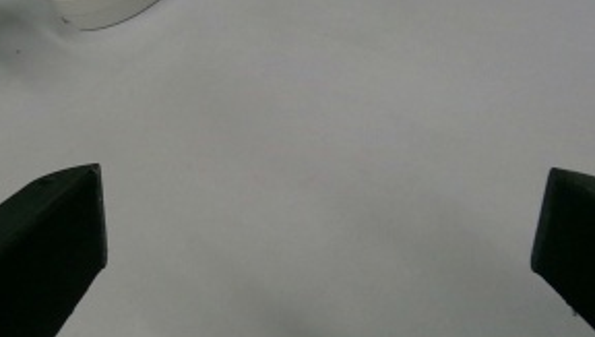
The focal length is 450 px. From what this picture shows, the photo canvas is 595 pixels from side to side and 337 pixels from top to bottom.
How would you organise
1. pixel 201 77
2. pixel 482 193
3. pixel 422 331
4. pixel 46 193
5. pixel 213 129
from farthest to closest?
1. pixel 201 77
2. pixel 213 129
3. pixel 482 193
4. pixel 422 331
5. pixel 46 193

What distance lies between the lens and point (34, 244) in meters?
0.069

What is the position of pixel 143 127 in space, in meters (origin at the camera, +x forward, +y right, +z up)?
(0.257, -0.090, 0.024)

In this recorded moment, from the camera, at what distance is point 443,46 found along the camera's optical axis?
243mm

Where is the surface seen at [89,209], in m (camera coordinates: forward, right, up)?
(0.086, -0.041, -0.008)

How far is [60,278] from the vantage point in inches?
3.03

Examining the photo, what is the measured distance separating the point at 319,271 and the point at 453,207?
5.9 centimetres

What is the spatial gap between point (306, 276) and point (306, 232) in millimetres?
19

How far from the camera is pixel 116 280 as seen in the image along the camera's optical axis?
195 millimetres

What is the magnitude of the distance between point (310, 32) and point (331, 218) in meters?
0.139

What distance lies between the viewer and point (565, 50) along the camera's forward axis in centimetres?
22.1

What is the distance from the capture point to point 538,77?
215 mm

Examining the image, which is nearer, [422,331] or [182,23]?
[422,331]

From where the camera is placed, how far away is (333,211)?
0.193 m

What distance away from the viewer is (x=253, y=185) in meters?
0.212

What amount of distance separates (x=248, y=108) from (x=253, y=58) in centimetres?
4.5

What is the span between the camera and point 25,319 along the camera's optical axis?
6.8cm

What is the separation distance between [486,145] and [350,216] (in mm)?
67

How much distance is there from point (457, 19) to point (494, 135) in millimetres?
89

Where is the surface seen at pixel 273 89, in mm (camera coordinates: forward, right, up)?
(252, -14, 45)

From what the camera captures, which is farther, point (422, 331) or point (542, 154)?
point (542, 154)

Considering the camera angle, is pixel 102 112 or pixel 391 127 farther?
pixel 102 112

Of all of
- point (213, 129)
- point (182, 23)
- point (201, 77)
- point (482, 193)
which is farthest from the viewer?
point (182, 23)
